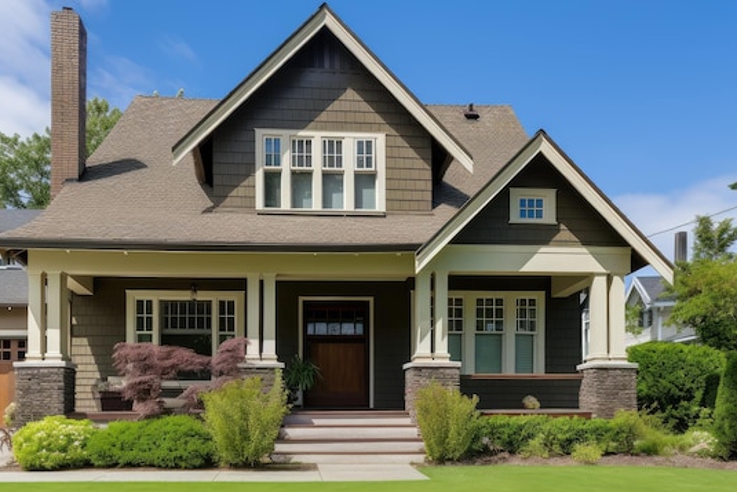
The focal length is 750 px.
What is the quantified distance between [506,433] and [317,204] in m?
6.00

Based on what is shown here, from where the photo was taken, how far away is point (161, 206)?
51.4 feet

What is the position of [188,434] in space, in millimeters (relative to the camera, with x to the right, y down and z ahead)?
(-2970, 3105, 12263)

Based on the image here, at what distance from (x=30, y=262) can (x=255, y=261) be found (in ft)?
13.8

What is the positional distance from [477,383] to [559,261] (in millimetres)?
3569

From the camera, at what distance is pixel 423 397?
42.1ft

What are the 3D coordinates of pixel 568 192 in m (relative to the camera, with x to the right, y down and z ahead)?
(3.92, -1.05, 14.72)

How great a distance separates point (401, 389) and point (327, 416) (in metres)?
2.42

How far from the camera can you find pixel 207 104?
20.0 meters

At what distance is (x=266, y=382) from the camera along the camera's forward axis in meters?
14.2

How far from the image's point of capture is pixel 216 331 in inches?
641

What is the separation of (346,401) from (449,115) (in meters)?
8.77

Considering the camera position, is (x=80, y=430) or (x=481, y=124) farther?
(x=481, y=124)

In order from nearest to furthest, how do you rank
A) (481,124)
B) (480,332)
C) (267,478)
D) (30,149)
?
(267,478) → (480,332) → (481,124) → (30,149)

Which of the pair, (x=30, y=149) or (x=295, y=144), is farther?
(x=30, y=149)

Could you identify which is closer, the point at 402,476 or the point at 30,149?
the point at 402,476

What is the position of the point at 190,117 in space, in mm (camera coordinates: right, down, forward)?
(-4663, -3363, 19526)

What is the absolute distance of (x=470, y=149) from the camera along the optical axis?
19.3 metres

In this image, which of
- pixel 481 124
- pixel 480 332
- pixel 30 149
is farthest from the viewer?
pixel 30 149

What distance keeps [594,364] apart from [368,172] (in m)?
6.02

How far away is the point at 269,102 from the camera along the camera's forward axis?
51.6 ft

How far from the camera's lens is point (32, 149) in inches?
1574

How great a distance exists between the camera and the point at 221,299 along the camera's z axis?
53.9 ft
